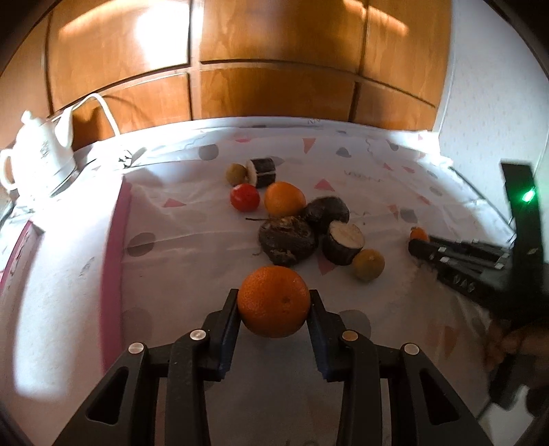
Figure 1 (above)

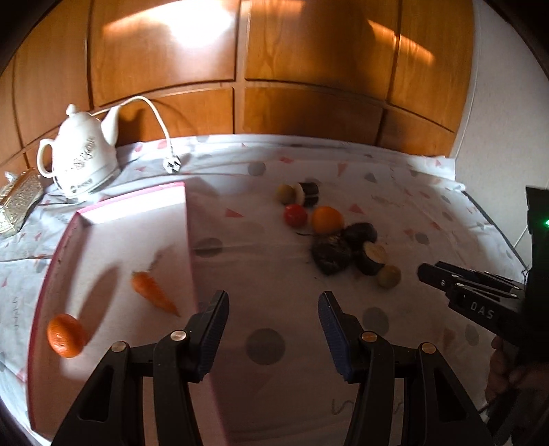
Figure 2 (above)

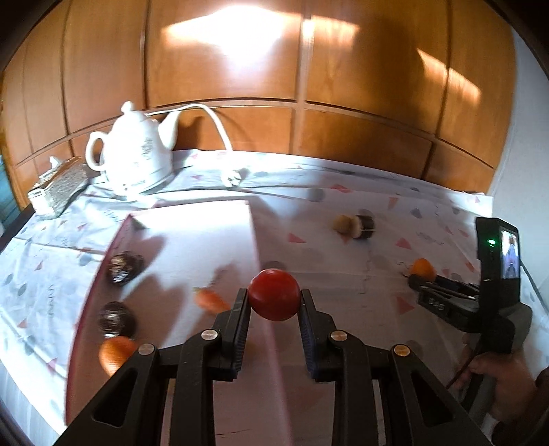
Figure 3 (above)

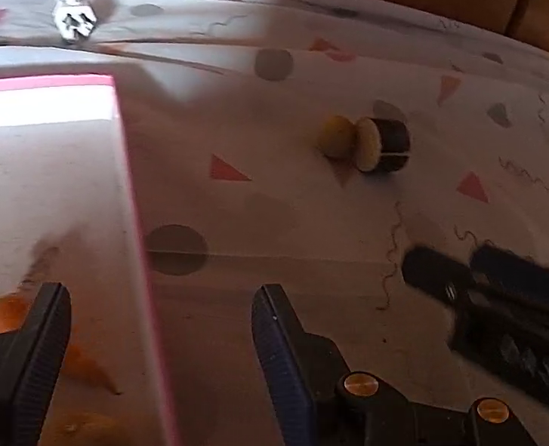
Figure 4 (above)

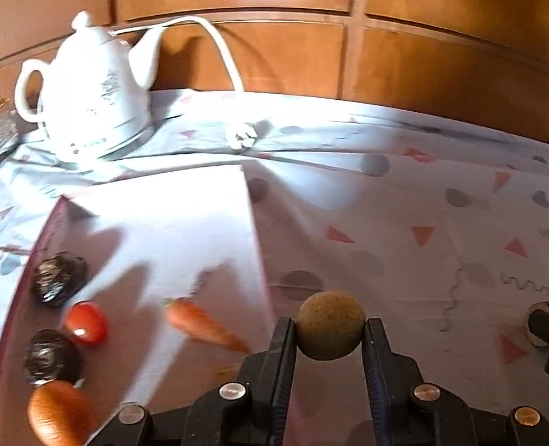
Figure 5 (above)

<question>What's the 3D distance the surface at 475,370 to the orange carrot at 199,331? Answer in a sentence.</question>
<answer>Measured in 3D, the distance from the surface at 475,370 to the orange carrot at 199,331 is 178 mm.</answer>
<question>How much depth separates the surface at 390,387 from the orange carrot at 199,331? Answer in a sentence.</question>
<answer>The depth of the orange carrot at 199,331 minus the depth of the surface at 390,387 comes out to 111 mm.</answer>
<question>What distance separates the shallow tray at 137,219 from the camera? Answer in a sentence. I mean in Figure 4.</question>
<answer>The distance between the lens and the shallow tray at 137,219 is 189 mm.</answer>
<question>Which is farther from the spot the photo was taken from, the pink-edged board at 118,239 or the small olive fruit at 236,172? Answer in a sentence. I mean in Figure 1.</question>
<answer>In terms of distance to the camera, between the pink-edged board at 118,239 and the small olive fruit at 236,172 the larger belongs to the small olive fruit.</answer>
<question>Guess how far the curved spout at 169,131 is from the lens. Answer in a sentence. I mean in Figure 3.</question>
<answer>From where the picture was taken, the curved spout at 169,131 is about 344 mm away.</answer>
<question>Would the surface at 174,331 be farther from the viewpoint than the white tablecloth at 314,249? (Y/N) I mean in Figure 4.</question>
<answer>N.</answer>
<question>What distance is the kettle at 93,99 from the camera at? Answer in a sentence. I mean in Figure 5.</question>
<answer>The z-distance from the camera to the kettle at 93,99 is 340 mm.</answer>
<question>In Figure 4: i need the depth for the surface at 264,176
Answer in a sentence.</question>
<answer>The surface at 264,176 lies at roughly 271 mm from the camera.</answer>
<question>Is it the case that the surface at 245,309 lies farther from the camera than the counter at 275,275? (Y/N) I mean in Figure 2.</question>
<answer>N.</answer>
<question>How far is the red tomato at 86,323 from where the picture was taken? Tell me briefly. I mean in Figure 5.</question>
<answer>The red tomato at 86,323 sits 181 mm from the camera.</answer>
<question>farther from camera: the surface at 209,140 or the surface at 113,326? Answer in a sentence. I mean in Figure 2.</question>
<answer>Of the pair the surface at 209,140 and the surface at 113,326, the one farther out is the surface at 209,140.</answer>
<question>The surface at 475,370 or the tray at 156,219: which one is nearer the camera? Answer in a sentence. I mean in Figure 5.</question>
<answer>Of the surface at 475,370 and the tray at 156,219, the shallower in depth is the surface at 475,370.</answer>
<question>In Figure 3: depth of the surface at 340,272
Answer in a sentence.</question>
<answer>The distance from the camera to the surface at 340,272 is 245 mm.</answer>
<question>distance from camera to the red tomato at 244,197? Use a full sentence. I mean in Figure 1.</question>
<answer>The distance between the camera and the red tomato at 244,197 comes out to 203 mm.</answer>
